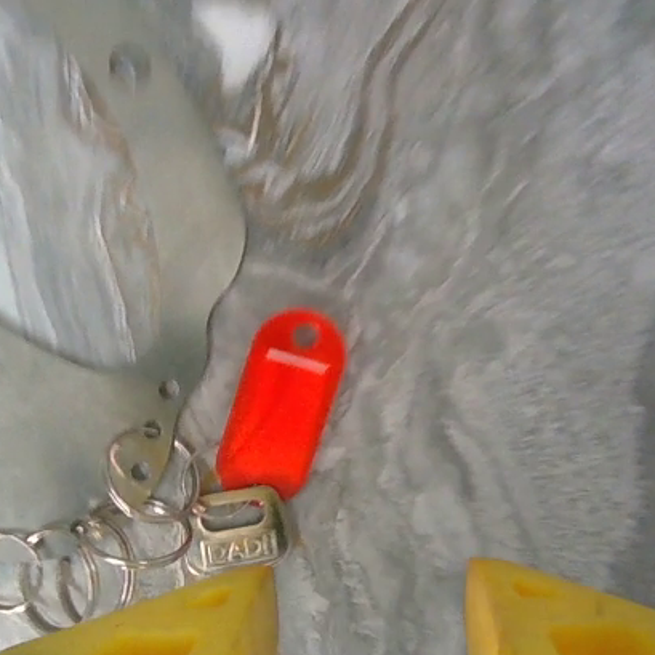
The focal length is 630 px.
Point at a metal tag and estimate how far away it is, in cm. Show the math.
Position in the image: (261, 543)
Edge pixels: (193, 538), (289, 520)
Apparent size = sqrt((289 - 193)^2 + (538 - 520)^2) = 98 px
True size ≈ 2.3 cm
Depth = focal length * true size / apparent size = 630 * 2.3 / 98 = 14.8 cm
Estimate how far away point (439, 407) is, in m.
0.162
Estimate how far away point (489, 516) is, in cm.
16.6
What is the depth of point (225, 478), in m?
0.148
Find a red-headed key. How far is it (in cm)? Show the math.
Position in the image: (293, 367)
Edge pixels: (258, 484), (311, 311)
Apparent size = sqrt((311 - 258)^2 + (484 - 311)^2) = 181 px
True size ≈ 4.3 cm
Depth = focal length * true size / apparent size = 630 * 4.3 / 181 = 15.0 cm
